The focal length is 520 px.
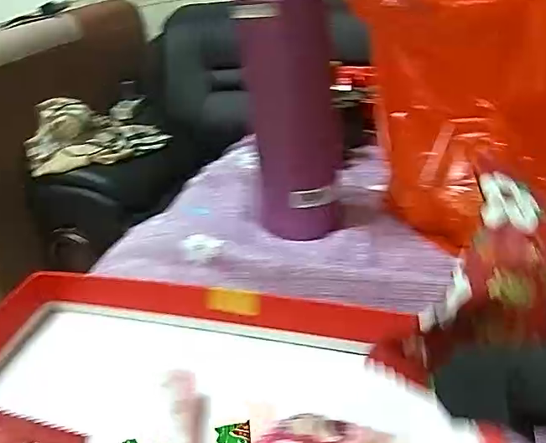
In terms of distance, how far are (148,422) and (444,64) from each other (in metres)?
0.323

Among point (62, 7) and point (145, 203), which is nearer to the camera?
point (145, 203)

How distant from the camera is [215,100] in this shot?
1571 millimetres

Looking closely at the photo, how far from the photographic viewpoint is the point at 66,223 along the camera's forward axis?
4.218 ft

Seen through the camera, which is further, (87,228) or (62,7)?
(62,7)

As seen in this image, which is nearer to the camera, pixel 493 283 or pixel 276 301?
pixel 493 283

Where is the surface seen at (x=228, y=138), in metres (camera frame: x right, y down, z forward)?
(-0.127, -0.252, 1.549)

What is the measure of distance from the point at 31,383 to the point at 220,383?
0.103 m

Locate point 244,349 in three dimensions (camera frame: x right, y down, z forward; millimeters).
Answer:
(-14, 66, 263)

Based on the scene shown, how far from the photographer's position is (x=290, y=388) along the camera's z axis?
23.9 cm

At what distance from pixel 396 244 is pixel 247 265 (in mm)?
114

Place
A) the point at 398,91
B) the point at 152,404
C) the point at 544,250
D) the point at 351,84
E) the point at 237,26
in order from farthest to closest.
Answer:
the point at 351,84 → the point at 398,91 → the point at 237,26 → the point at 152,404 → the point at 544,250

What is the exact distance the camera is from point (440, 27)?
1.133 feet

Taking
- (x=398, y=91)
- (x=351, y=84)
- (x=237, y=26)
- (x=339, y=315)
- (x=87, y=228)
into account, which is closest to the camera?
(x=339, y=315)

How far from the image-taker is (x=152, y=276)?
1.095ft

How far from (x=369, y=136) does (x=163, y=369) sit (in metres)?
0.393

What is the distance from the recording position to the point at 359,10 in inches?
15.22

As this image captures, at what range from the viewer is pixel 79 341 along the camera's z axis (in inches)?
10.76

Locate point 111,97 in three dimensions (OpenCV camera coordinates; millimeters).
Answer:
(-513, -427, 1630)

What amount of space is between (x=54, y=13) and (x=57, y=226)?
688 millimetres

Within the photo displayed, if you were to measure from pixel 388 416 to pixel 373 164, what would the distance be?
319mm

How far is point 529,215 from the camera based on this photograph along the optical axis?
0.398 feet

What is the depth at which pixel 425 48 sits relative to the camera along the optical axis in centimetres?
37.8
